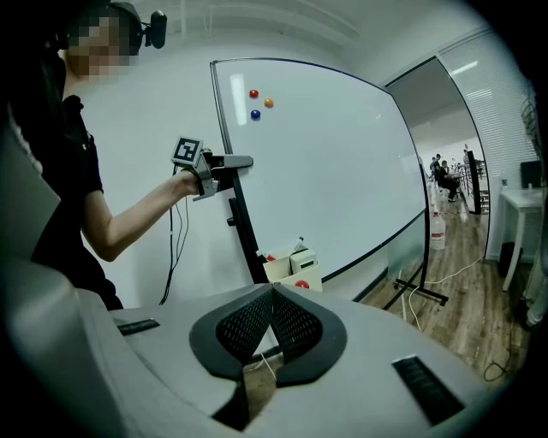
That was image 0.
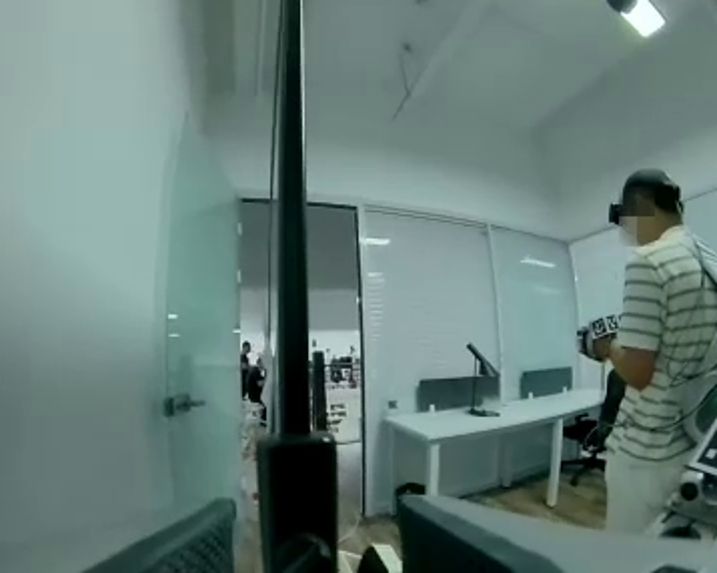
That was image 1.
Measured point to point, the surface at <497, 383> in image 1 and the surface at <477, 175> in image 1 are 179 cm apart.
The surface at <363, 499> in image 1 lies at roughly 178 cm from the camera.
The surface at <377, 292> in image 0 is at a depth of 102 cm.
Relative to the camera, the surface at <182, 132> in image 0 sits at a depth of 61 cm.
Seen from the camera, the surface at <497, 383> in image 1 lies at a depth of 221 cm.
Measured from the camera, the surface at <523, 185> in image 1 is 280 cm away.
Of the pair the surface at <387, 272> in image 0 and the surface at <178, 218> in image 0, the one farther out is the surface at <387, 272> in image 0.
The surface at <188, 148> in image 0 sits 23 cm from the camera.
